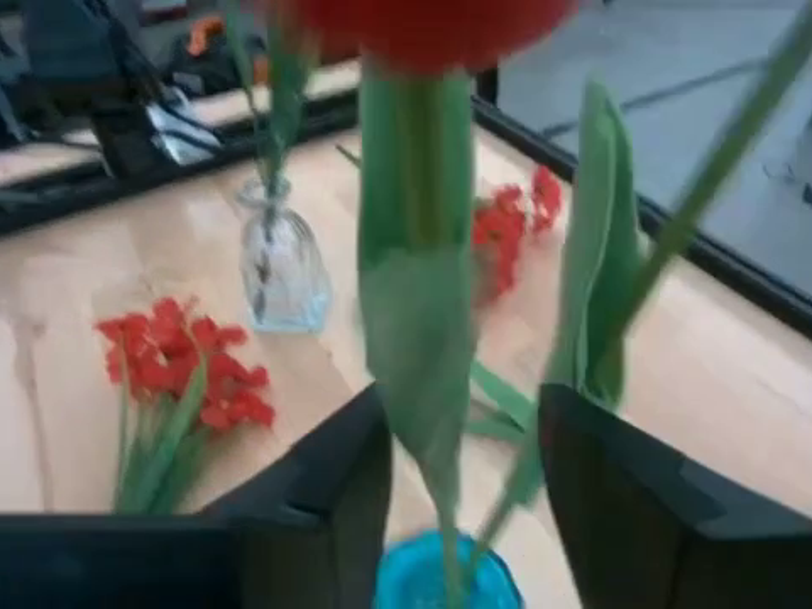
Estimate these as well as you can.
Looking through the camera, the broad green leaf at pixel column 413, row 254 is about 9 centimeters away.
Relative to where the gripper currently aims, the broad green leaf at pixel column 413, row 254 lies 1 centimeter left and 3 centimeters up.
